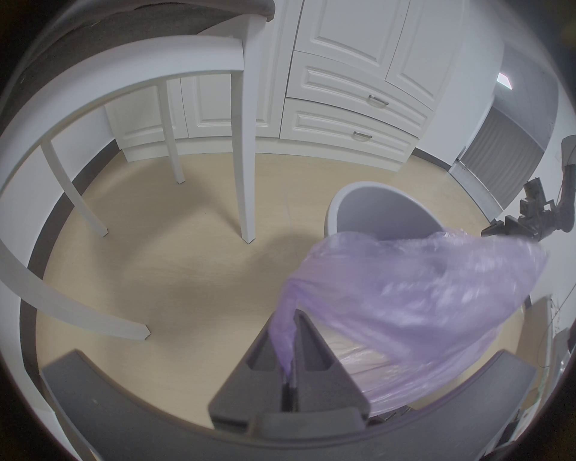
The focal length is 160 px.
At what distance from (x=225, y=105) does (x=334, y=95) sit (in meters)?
0.433

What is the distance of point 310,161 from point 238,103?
61.5 cm

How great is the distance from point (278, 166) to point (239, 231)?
0.372 metres

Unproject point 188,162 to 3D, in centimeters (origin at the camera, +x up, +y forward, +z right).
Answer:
(30.0, 57.5, -43.5)

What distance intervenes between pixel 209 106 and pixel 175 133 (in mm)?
193

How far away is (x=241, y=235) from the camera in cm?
40.2

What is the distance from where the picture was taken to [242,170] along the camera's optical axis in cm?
22.7

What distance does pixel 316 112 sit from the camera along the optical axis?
54.5 centimetres

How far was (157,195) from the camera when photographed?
0.440m

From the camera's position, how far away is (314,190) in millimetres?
570

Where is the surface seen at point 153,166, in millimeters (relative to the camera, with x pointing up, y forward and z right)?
(296, 538, -611)

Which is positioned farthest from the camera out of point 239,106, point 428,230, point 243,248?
point 243,248

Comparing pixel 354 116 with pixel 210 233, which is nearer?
pixel 210 233

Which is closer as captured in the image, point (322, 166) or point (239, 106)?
point (239, 106)

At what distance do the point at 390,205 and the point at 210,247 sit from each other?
1.310 feet

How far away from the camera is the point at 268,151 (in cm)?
68.4

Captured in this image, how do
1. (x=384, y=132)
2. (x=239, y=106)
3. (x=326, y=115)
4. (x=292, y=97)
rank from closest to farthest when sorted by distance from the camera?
1. (x=239, y=106)
2. (x=292, y=97)
3. (x=326, y=115)
4. (x=384, y=132)

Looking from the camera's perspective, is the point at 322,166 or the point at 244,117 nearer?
the point at 244,117

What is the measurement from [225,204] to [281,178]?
9.67 inches

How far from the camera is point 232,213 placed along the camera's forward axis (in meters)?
0.442

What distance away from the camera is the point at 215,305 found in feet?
0.943

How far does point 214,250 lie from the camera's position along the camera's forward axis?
0.363 meters

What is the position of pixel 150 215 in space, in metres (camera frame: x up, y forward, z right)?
(0.049, 0.388, -0.431)
